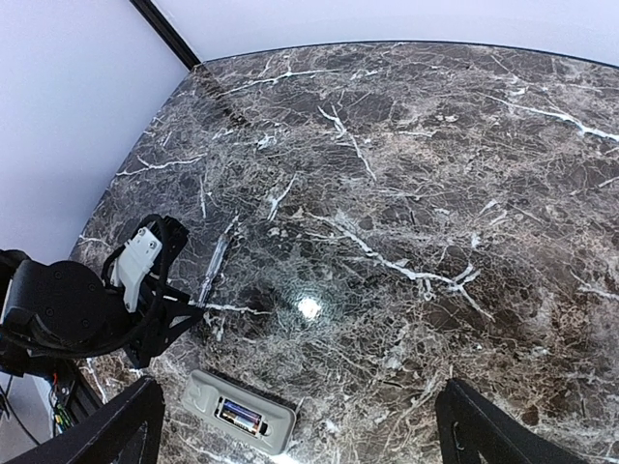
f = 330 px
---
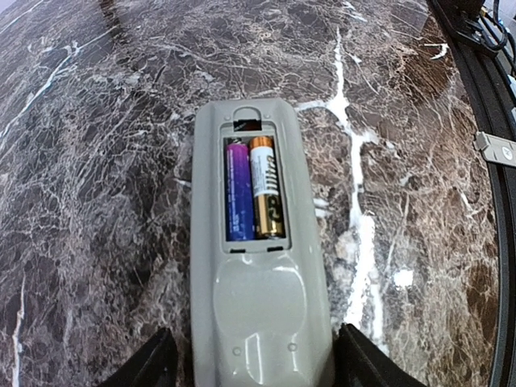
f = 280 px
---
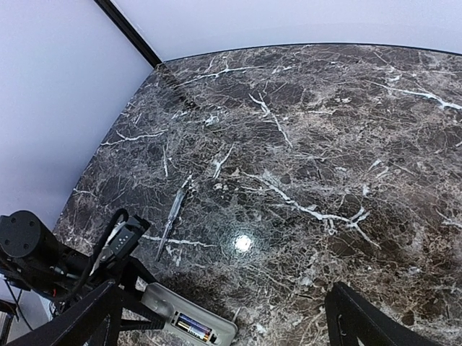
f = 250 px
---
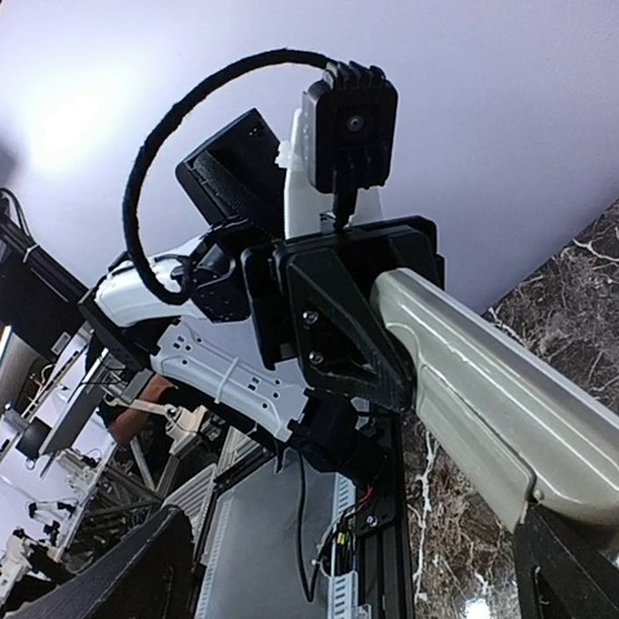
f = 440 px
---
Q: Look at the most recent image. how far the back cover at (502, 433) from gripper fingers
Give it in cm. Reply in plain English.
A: It's 4.4 cm.
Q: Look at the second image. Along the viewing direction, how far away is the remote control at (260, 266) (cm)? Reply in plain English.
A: I'd estimate 9.0 cm.
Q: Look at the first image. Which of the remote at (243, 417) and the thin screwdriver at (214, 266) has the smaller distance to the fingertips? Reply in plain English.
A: The remote, it's closer.
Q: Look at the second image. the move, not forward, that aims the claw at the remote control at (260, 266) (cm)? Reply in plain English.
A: Just 0.0 cm right and 2.8 cm up.
